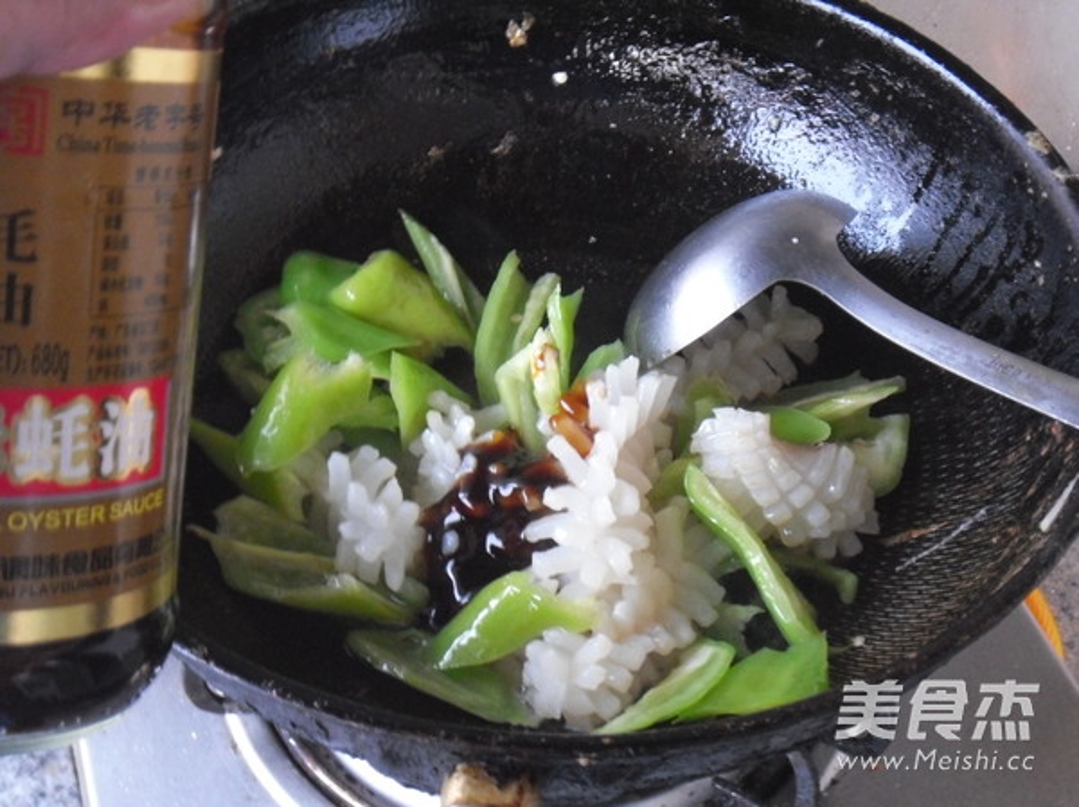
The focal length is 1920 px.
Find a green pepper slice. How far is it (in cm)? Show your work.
Pixel: (436, 682)
Edge pixels: (349, 633), (536, 721)
Apparent span = sqrt((536 - 349)**2 + (721 - 633)**2) = 207 px
Physical span ~ 5.9 cm
Distance = focal length * physical span / apparent span = 1920 * 5.9 / 207 = 54.7 cm
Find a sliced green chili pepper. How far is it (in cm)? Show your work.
Pixel: (299, 567)
Edge pixels: (193, 527), (412, 619)
Apparent span = sqrt((412 - 193)**2 + (619 - 527)**2) = 238 px
Physical span ~ 6.9 cm
Distance = focal length * physical span / apparent span = 1920 * 6.9 / 238 = 55.7 cm
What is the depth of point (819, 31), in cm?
64.0
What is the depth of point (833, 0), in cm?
63.4
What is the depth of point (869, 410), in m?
0.617
